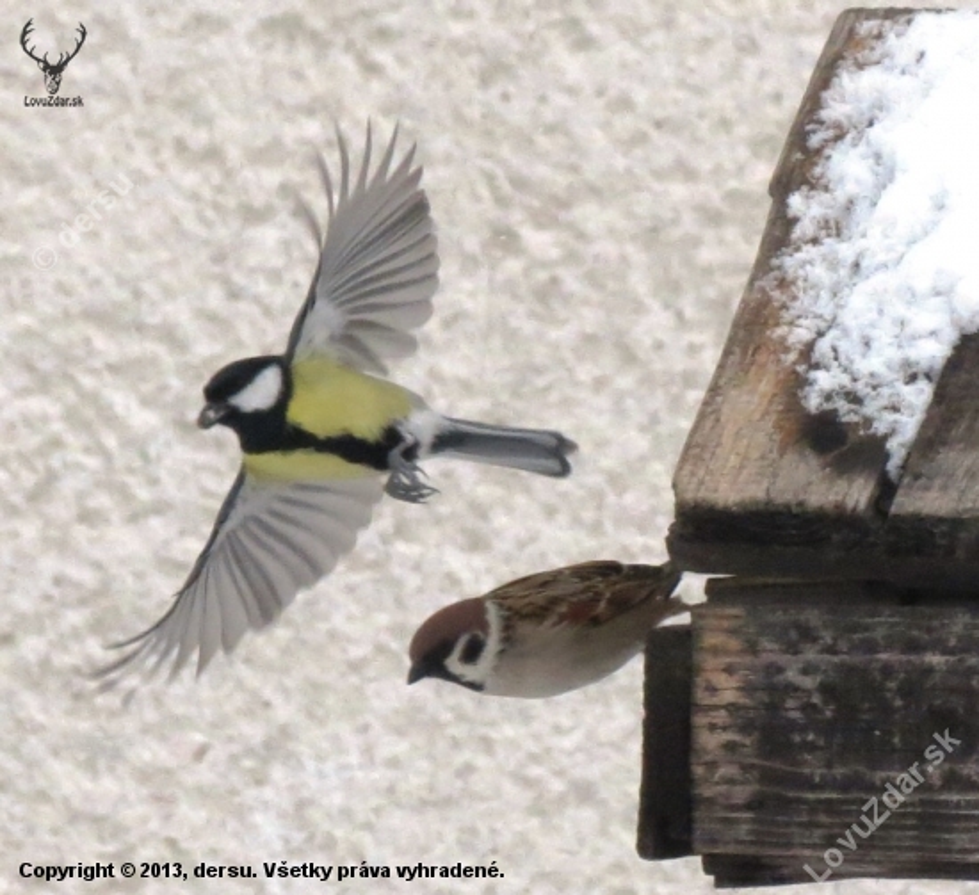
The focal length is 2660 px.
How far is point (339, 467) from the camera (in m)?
1.048
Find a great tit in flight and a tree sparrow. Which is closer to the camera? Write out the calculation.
Great tit in flight: at (330, 420), depth ≈ 107.2 cm
Tree sparrow: at (547, 628), depth ≈ 94.4 cm
Compare the depths: 94.4 < 107.2
Answer: tree sparrow
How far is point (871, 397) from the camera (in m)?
0.685
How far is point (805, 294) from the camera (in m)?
0.725
